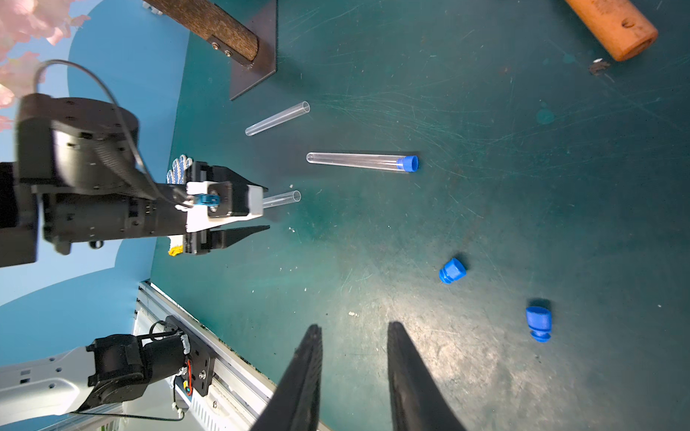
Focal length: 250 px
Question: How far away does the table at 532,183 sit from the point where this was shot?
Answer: 0.204 m.

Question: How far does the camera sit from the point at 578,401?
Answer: 0.183 m.

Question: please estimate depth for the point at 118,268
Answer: 0.647 m.

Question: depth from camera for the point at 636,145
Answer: 0.170 m.

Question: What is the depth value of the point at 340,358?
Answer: 0.300 m.

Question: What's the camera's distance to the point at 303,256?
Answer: 0.347 m.

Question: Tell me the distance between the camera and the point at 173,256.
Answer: 0.580 m.

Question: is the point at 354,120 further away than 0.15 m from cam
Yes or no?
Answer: Yes.

